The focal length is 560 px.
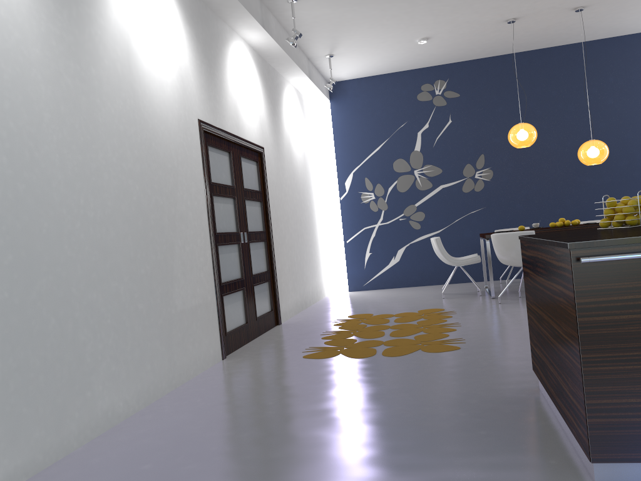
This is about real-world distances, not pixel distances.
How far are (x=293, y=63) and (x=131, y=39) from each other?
358cm

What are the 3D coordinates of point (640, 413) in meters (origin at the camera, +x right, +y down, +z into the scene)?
(1.08, 0.58, 1.87)

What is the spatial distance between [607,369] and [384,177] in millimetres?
7352

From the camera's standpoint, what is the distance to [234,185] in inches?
214

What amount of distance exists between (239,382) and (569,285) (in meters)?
2.56

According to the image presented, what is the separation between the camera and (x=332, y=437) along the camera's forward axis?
265 centimetres

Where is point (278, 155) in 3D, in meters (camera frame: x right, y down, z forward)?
(-0.53, -1.07, 7.03)

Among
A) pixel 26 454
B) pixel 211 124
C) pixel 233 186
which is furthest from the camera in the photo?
pixel 233 186

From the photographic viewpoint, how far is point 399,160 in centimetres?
903

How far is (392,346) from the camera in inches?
181

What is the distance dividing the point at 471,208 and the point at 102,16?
6.59 meters

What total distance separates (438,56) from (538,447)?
7.14 meters

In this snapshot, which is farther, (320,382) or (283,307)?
(283,307)

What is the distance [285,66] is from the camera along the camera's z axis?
282 inches

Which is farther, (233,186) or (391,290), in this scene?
(391,290)

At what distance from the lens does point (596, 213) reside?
841cm

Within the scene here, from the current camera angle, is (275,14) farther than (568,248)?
Yes

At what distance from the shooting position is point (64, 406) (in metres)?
2.79

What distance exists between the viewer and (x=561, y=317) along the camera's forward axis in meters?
2.17

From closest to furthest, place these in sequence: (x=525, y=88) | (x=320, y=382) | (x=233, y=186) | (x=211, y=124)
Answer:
(x=320, y=382) < (x=211, y=124) < (x=233, y=186) < (x=525, y=88)

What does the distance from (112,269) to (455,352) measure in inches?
98.1

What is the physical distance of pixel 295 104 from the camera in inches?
322

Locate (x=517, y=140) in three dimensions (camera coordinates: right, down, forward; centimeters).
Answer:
(251, -127, 706)
